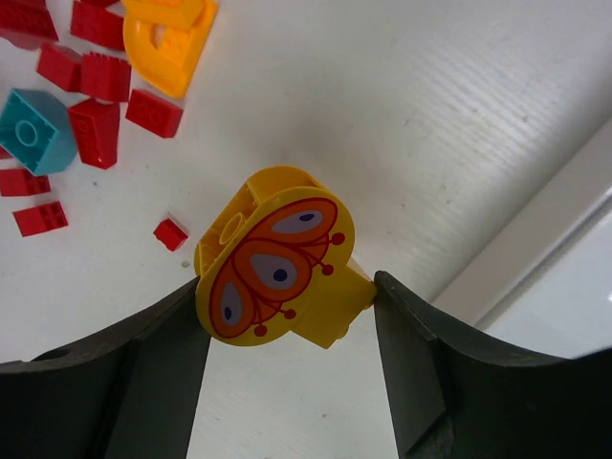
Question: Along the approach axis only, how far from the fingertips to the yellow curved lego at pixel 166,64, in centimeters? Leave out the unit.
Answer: 9.5

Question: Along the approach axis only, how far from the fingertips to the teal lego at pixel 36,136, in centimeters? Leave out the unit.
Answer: 8.0

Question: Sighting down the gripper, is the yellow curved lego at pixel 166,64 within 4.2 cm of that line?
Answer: no

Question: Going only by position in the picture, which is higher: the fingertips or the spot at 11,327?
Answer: the fingertips

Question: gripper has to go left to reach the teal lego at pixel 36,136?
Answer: yes

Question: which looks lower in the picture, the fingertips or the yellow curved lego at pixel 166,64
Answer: the fingertips

